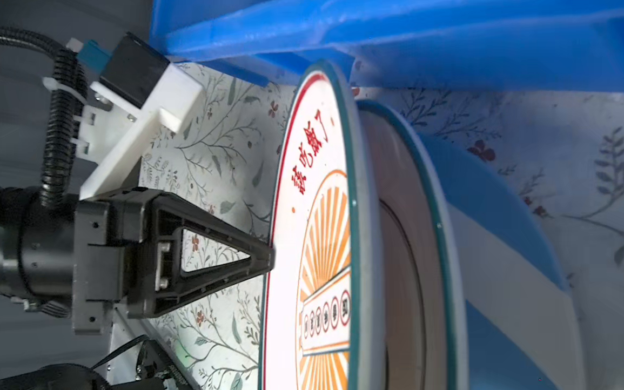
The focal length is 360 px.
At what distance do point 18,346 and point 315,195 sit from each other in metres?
0.647

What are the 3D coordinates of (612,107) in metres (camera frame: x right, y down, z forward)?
(0.113, -0.031, 0.130)

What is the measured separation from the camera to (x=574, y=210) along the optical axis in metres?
0.134

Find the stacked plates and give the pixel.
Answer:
(509, 368)

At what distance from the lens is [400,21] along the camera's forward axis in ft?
0.304

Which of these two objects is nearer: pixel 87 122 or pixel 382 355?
pixel 382 355

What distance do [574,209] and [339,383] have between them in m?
0.110

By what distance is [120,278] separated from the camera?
200 millimetres

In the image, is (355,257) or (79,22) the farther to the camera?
(79,22)

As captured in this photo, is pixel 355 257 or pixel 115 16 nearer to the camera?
pixel 355 257

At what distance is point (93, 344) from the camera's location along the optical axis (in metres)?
0.644

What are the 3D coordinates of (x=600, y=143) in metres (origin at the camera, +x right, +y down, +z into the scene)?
(0.110, -0.018, 0.131)

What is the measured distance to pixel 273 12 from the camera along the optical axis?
13.4 cm

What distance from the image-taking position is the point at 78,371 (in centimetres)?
35.5

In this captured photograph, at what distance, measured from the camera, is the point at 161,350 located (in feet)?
1.484

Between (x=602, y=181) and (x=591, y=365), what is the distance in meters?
0.065

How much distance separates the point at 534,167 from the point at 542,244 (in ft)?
0.110

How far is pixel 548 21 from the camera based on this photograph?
2.78 inches
